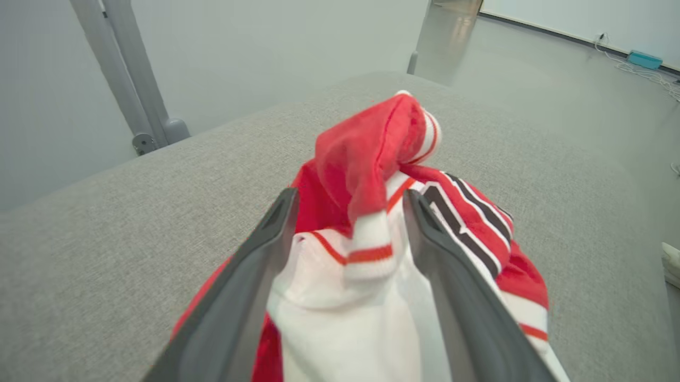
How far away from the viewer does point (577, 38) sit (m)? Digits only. 2.774
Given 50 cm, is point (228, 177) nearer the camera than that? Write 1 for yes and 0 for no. 1
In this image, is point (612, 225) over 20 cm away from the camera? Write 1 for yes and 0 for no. 1
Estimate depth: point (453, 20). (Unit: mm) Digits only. 3242
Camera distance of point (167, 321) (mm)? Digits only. 140
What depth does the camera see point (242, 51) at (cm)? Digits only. 57.1
